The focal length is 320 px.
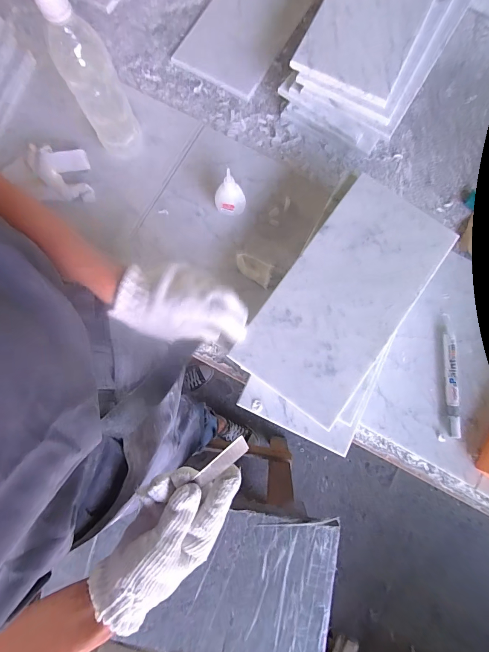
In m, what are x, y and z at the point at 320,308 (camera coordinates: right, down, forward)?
(0.095, -0.022, 0.400)

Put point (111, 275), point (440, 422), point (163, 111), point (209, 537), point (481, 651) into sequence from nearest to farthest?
point (209, 537) → point (111, 275) → point (440, 422) → point (163, 111) → point (481, 651)

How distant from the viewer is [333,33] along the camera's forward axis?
464 mm

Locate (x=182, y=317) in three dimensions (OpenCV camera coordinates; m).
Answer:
(-0.067, -0.009, 0.347)

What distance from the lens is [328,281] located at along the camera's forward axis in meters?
0.40

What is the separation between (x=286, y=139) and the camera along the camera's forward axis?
534mm

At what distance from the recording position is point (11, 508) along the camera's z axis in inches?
6.09

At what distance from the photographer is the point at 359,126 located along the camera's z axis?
0.48m

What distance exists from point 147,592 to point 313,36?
27.49 inches

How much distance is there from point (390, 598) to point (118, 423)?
146.9cm

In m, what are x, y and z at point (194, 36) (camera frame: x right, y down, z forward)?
(-0.087, -0.505, 0.555)

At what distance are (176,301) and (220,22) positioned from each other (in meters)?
0.56

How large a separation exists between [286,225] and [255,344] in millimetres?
214

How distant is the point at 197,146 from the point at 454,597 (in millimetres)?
1693

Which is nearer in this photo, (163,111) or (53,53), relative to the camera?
(53,53)

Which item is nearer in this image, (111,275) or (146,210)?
(111,275)

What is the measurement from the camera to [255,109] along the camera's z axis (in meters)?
0.54

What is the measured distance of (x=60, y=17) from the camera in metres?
0.33

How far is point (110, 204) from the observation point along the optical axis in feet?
1.63

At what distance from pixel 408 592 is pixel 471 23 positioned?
1684 mm

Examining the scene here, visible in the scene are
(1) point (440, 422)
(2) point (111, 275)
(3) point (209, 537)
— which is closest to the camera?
(3) point (209, 537)

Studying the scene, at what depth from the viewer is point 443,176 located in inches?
20.92

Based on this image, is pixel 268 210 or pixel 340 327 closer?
pixel 340 327
